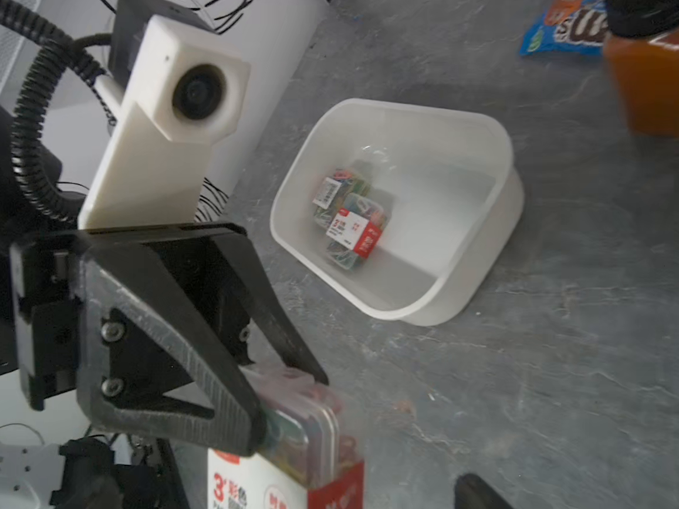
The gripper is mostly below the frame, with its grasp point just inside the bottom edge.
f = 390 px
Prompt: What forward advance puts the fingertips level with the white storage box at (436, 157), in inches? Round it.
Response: 13

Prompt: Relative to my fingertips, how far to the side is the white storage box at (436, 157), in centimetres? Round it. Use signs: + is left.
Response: -14

